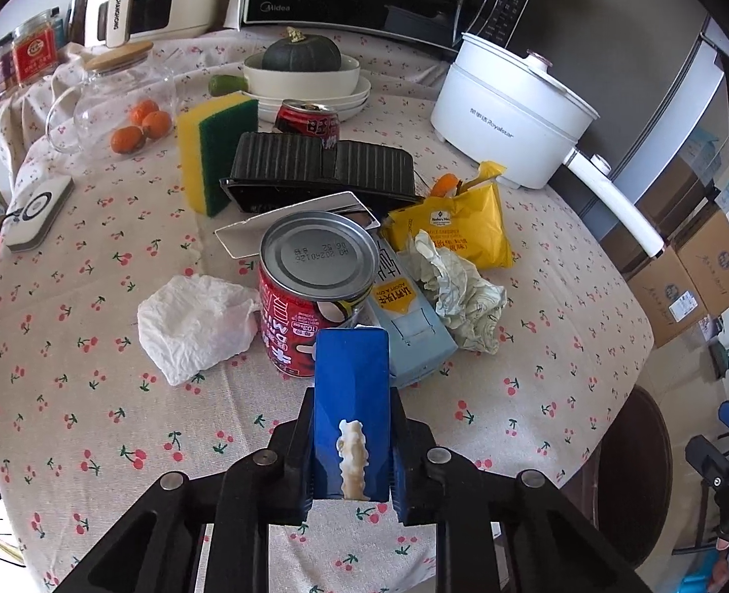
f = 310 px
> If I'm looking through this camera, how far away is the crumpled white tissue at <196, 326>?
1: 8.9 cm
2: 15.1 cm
2: 15.1 cm
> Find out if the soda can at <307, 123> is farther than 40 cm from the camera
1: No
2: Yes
1: No
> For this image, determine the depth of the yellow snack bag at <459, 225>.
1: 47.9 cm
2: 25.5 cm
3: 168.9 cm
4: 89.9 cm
2: 25.5 cm
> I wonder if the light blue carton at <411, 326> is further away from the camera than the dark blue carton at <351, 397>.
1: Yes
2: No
1: Yes
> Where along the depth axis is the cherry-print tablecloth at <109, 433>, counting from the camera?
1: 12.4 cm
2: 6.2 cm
1: 12.4 cm
